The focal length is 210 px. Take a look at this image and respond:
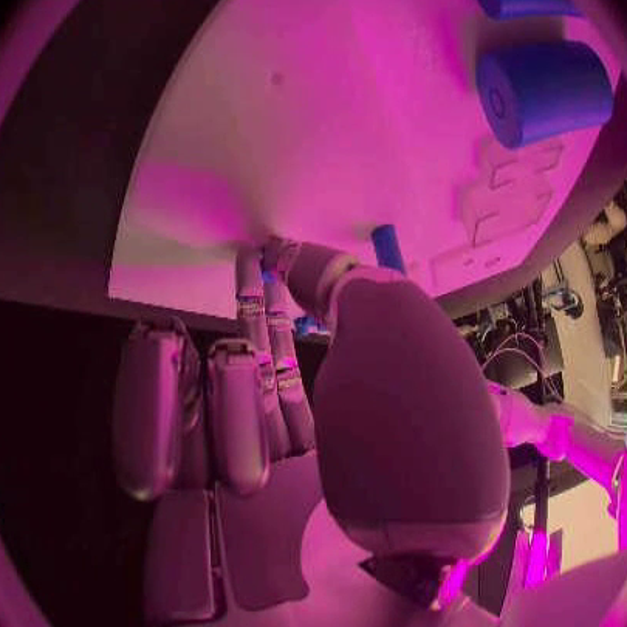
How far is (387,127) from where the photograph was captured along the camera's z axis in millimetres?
77

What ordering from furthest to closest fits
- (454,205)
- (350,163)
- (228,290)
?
(228,290)
(454,205)
(350,163)

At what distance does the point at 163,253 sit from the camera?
0.378ft

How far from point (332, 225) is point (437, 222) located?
0.289 ft

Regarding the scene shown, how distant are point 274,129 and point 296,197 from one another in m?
0.037

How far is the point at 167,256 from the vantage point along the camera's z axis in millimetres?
120

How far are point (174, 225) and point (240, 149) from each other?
5.5cm

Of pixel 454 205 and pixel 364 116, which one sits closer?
pixel 364 116

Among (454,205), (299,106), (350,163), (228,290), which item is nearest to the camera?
(299,106)

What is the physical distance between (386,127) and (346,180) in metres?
0.031

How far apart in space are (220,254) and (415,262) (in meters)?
0.183

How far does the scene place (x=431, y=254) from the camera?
0.189 meters

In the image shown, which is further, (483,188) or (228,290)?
(228,290)

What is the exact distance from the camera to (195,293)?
173 millimetres

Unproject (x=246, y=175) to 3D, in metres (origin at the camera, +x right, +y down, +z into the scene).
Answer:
(-0.031, -0.052, 0.088)

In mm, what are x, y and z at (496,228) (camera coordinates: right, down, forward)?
(143, -57, 122)

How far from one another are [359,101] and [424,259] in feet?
0.541

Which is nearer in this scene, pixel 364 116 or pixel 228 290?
pixel 364 116

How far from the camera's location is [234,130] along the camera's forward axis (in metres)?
0.068

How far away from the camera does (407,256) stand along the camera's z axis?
0.188 metres

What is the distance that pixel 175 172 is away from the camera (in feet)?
0.243

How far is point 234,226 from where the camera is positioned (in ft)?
0.381

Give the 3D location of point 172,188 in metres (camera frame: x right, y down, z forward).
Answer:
(-0.067, -0.048, 0.080)
